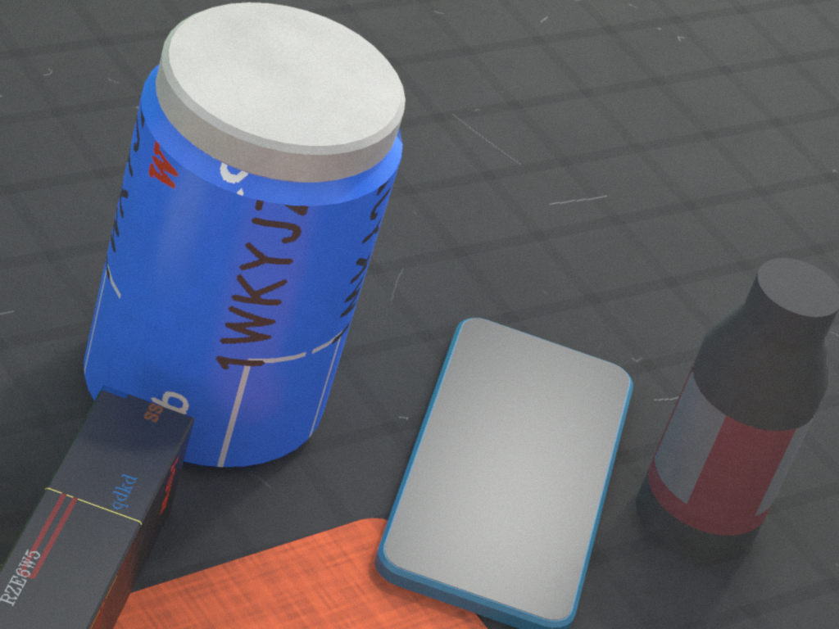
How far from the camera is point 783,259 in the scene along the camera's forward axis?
854 millimetres

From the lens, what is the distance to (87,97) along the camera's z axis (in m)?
1.016

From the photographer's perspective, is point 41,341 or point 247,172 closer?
point 247,172

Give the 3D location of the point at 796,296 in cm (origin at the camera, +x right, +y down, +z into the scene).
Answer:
(12.7, -0.6, 83.9)

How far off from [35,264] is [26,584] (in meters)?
0.209

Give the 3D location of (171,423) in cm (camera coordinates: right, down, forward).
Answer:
(-8.1, 3.6, 81.5)

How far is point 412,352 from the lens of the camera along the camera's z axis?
94.6 centimetres

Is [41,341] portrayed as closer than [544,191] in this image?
Yes

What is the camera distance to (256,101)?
794 millimetres

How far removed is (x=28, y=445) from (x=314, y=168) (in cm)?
15.4

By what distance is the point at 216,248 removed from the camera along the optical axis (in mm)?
803

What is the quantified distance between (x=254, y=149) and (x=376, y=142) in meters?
0.041

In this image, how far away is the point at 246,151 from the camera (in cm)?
78.2

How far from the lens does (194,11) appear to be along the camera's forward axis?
3.549 feet

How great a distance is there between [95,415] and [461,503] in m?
0.142

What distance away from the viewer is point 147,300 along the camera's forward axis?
2.721 ft

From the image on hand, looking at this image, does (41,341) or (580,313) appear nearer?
(41,341)
